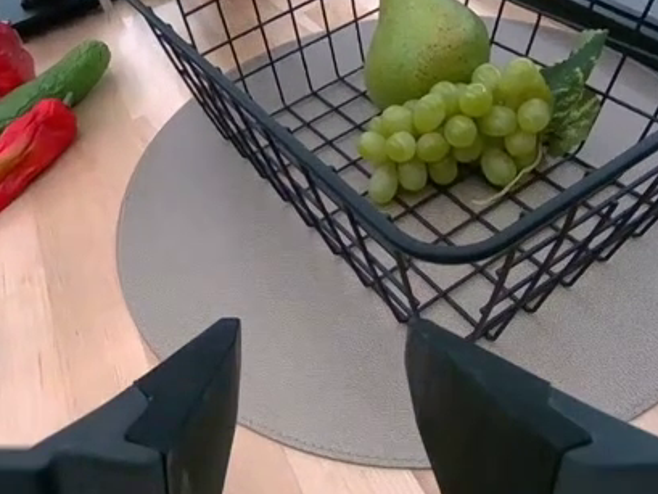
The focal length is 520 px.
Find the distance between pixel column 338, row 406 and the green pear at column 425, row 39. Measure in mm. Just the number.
201

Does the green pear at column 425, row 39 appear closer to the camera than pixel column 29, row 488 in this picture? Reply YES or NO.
NO

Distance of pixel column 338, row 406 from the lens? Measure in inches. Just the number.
9.2

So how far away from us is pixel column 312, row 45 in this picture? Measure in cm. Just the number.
44.8

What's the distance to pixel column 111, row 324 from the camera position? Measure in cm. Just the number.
28.2

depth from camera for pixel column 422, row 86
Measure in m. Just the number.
0.300

